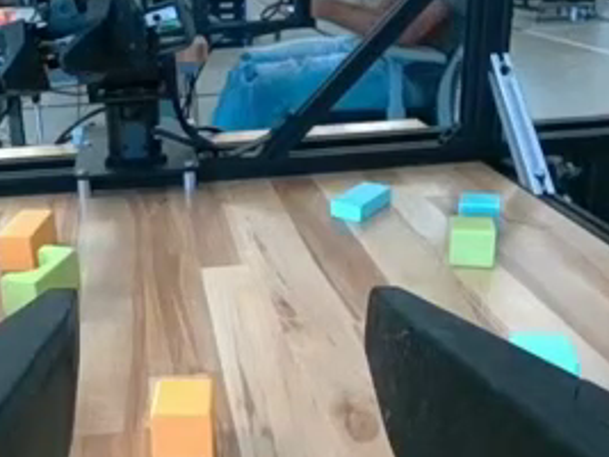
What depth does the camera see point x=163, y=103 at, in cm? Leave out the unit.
75.1
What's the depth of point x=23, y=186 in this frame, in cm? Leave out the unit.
71.9
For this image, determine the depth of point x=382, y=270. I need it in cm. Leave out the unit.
57.5
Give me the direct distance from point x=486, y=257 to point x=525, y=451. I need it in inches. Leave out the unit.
20.4
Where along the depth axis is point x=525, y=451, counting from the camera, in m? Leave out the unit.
0.074
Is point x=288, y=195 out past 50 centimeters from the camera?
Yep.
